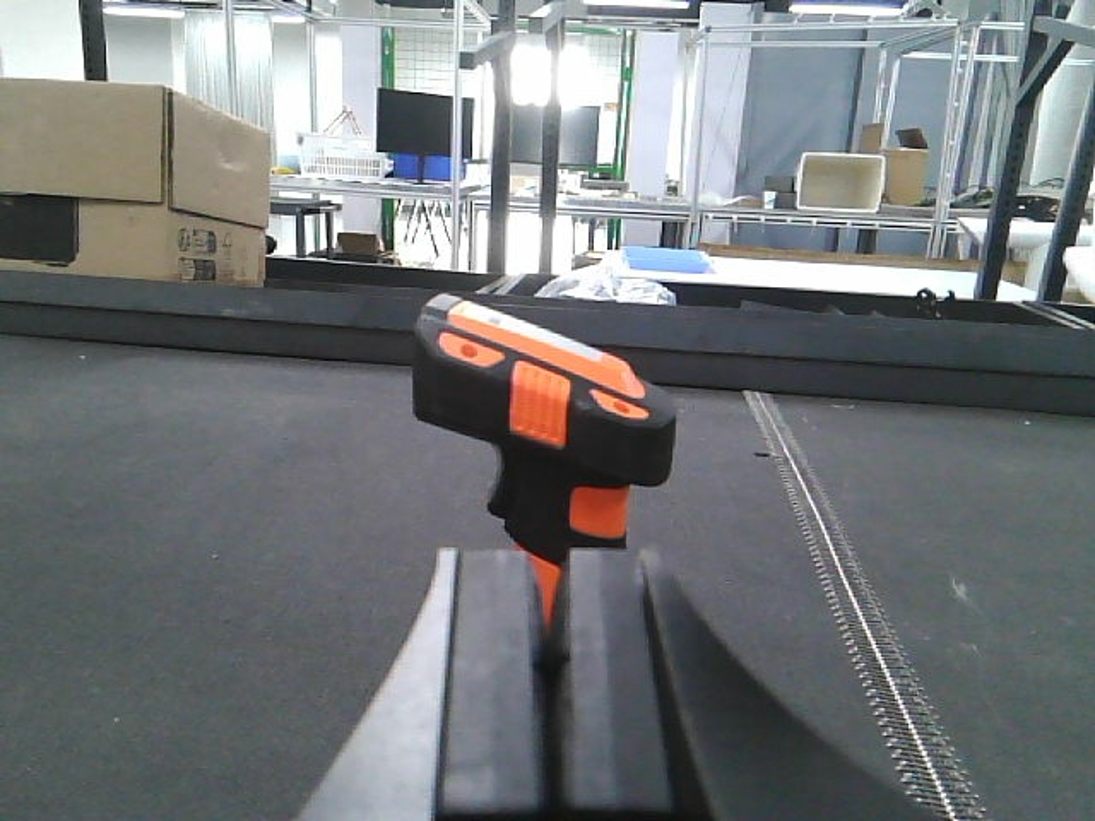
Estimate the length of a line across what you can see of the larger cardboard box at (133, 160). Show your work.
Physical size ≈ 21.7 cm
Opposite edges: (127, 276), (137, 86)
Size in the image = √((137 − 127)² + (276 − 86)²) = 190 px
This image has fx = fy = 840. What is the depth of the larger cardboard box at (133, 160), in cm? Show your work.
Depth = focal length × physical size / size in the image = 840 × 21.7 / 190 = 95.9 cm
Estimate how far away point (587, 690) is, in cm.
9.1
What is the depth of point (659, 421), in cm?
30.4
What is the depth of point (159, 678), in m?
0.387
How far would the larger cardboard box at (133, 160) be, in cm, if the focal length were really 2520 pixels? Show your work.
Depth = focal length × physical size / size in the image = 2520 × 21.7 / 190 = 287.8 cm
